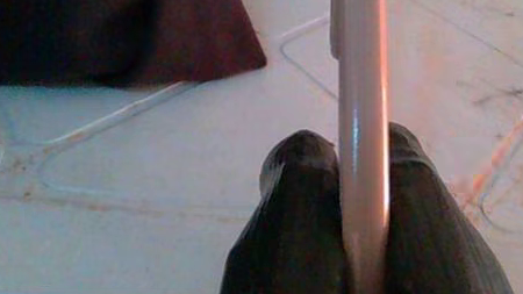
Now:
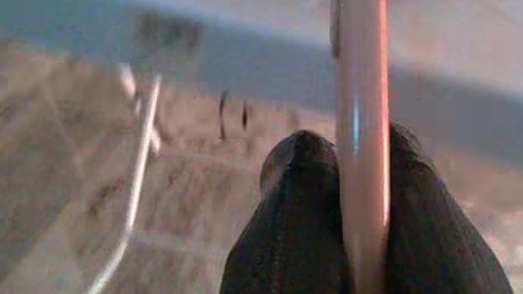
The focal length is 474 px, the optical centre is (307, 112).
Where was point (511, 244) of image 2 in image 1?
hidden
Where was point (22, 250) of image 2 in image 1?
out of view
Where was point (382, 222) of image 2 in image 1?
on the gripper
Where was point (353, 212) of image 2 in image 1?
on the gripper
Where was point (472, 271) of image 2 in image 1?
on the gripper
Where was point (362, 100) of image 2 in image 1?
moved
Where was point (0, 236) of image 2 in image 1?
out of view
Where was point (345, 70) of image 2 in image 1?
moved
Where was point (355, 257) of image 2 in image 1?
on the gripper
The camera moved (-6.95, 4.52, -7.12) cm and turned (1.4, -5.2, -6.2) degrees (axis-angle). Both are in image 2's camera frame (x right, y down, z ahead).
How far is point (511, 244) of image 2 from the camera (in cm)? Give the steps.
Same point in image 1: hidden, so can't triangulate
Depth by eye ≈ 107.1 cm
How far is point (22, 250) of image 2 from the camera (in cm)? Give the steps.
Same point in image 1: out of view, so can't triangulate
Depth by eye ≈ 86.7 cm
